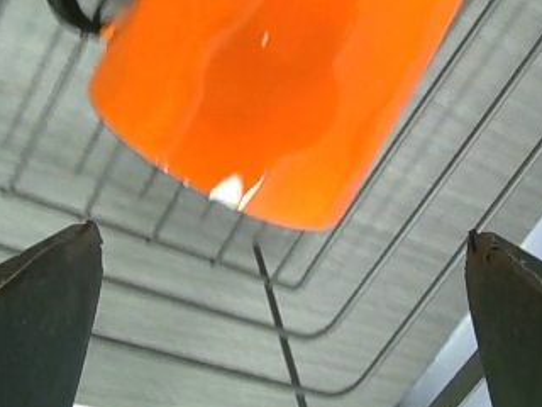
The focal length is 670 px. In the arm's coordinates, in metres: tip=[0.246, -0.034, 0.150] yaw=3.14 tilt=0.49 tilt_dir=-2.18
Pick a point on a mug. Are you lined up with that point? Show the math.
Mug: pixel (275, 75)
Going straight down, the gripper lands at: (244, 165)
Error right in the picture: about 0.010 m
Error up in the picture: about 0.024 m
Picture right, in the arm's axes = (cos(yaw), sin(yaw)) = (cos(3.14), sin(3.14)) = (-1.000, 0.002)
Picture up, in the arm's axes = (-sin(yaw), cos(yaw)) = (-0.002, -1.000)
Move = error right * picture right + error up * picture up = 0.010 * (-1.000, 0.002) + 0.024 * (-0.002, -1.000) = (-0.010, -0.024) m
Target = tip + move = (0.246, -0.034) + (-0.010, -0.024) = (0.236, -0.058) m
Distance to move = sqrt((-0.010)^2 + (-0.024)^2) = 0.026 m
Lined up (within 0.02 m)? 0.026 >= 0.02, so no
